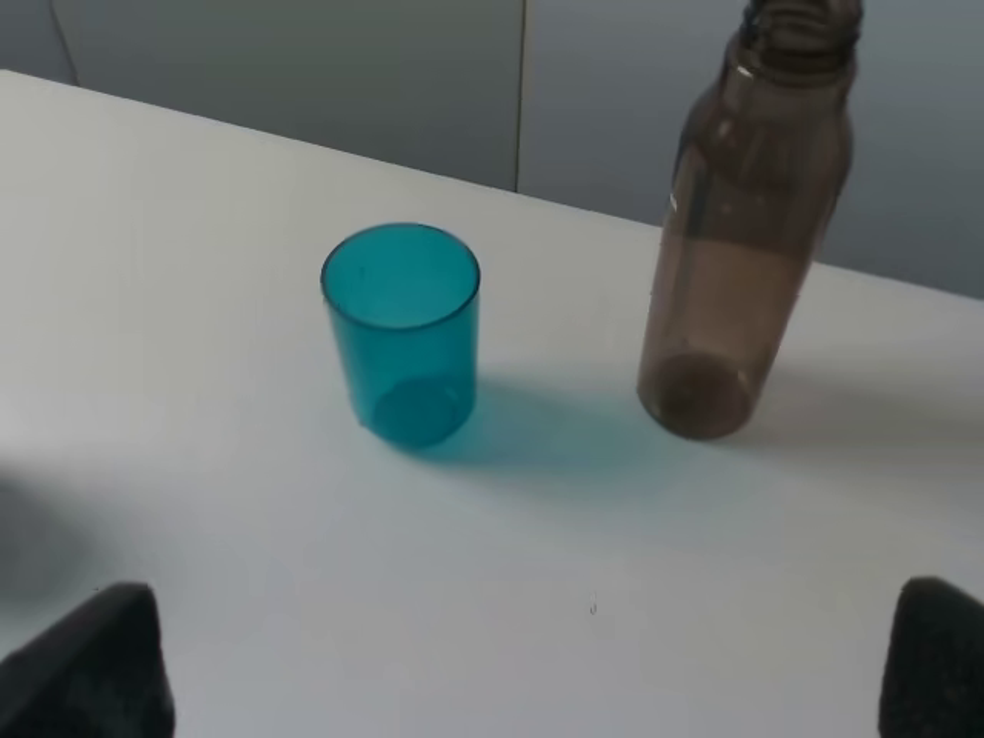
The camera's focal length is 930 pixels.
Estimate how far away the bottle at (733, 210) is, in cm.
35.1
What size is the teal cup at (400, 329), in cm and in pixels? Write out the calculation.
True size ≈ 11.3 cm
Opposite edges: (400, 223), (400, 449)
Size in pixels = 449 - 223 = 226 px
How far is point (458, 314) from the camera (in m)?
0.401
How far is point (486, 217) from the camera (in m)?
0.573
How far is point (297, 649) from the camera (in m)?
0.403
